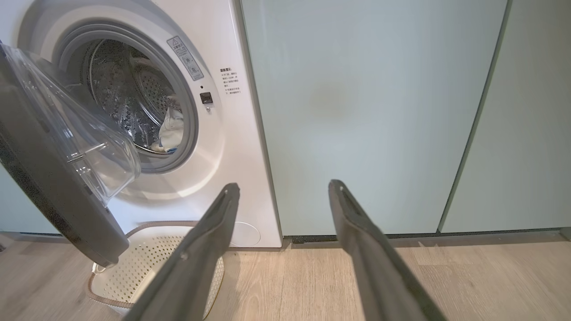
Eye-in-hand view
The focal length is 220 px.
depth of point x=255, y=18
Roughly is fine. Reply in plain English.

About 36 cm from the camera.

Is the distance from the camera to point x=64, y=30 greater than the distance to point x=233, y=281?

no

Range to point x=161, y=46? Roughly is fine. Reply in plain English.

40 cm.

